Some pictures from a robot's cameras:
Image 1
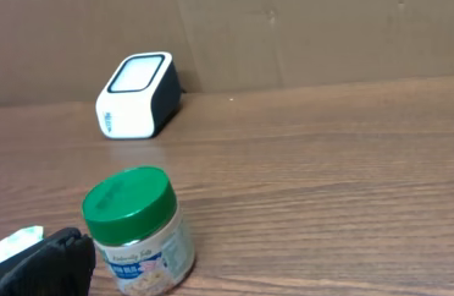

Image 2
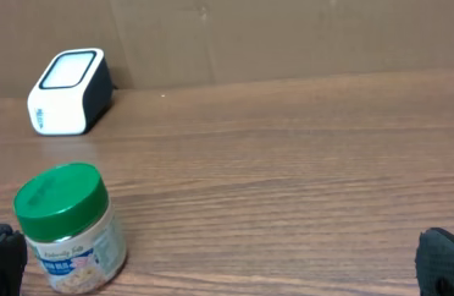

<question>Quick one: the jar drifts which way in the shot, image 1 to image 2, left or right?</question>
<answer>left</answer>
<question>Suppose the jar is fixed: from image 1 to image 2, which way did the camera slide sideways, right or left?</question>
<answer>right</answer>
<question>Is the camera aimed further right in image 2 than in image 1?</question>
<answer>yes</answer>
